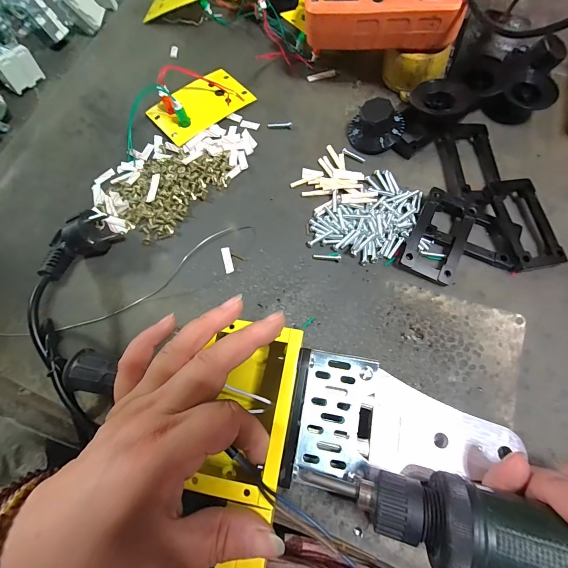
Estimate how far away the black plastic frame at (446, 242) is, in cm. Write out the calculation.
Opposite edges: (458, 197), (422, 278)
Actual size ≈ 7.1 cm
Apparent size = sqrt((458 - 422)^2 + (278 - 197)^2) = 89 px
Focal length ≈ 300 px
Depth = focal length * actual size / apparent size = 300 * 7.1 / 89 = 23.9 cm
